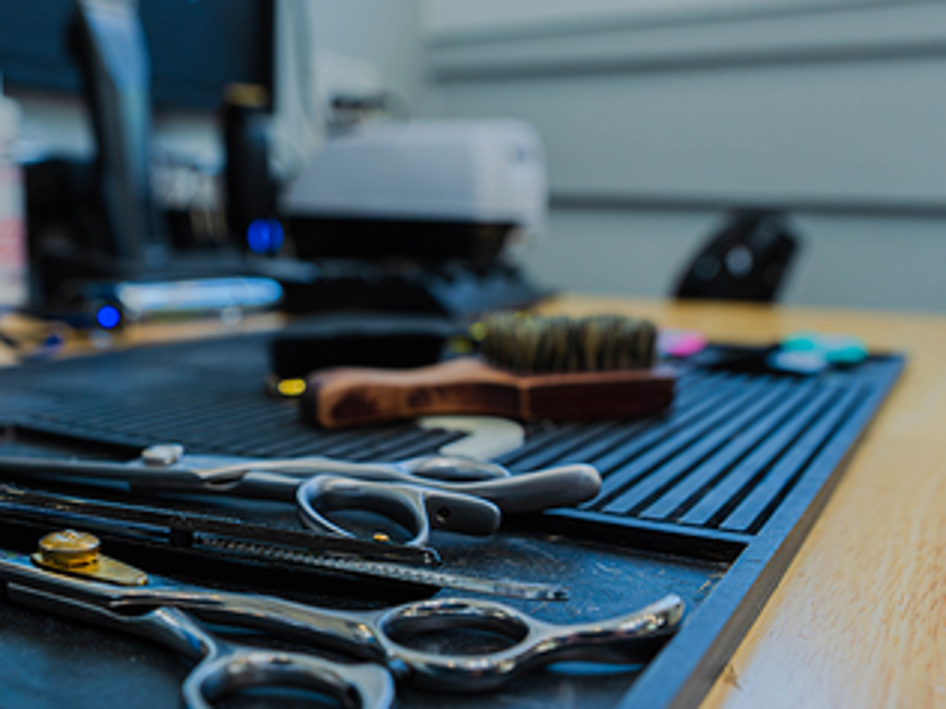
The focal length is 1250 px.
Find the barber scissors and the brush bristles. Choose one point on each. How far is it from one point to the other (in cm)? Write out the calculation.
Barber scissors: pixel (276, 617), depth: about 24.4 cm
Brush bristles: pixel (567, 342), depth: about 45.5 cm
Difference in the image plane: about 12.7 cm
Depth difference = 45.5 - 24.4 = 21.1 cm
Total distance = sqrt(difference in the image plane^2 + depth difference^2) = sqrt(12.7^2 + 21.1^2) = 24.6 cm
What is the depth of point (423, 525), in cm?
30.2
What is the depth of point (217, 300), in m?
0.76
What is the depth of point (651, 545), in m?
0.31
